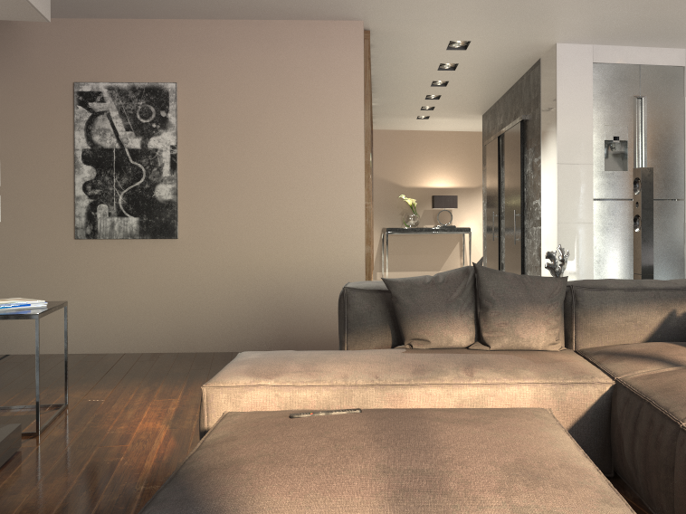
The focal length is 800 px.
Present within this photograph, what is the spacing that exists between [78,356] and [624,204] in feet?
15.0

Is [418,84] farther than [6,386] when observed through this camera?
Yes

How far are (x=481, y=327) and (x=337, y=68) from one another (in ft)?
10.3

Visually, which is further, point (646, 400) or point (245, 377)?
point (245, 377)

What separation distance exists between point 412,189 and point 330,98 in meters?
7.38

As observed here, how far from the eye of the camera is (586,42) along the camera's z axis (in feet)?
21.5

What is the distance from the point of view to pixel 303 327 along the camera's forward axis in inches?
240

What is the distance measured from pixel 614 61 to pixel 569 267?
184cm

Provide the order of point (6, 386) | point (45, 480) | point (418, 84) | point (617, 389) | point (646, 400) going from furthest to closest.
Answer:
1. point (418, 84)
2. point (6, 386)
3. point (45, 480)
4. point (617, 389)
5. point (646, 400)

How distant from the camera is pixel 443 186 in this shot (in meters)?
13.3

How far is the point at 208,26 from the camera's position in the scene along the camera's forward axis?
6.03 meters

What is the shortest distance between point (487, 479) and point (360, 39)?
4.74 meters

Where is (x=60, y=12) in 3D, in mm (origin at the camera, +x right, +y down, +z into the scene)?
(-2033, -1772, 5901)

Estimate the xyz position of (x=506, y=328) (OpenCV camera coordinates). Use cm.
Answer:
(70, 31, 339)

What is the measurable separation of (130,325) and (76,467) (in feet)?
9.45

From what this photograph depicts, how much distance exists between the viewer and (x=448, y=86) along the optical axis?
8.86 m

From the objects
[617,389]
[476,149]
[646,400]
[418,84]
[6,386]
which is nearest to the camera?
[646,400]

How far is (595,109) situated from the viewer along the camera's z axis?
6681 mm

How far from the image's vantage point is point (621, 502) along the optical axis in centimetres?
167

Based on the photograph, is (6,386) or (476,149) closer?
(6,386)

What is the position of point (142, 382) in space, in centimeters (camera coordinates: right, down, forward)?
(-122, 76, 505)

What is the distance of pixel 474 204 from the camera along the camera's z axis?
13416 millimetres

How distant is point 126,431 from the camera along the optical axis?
3.89m
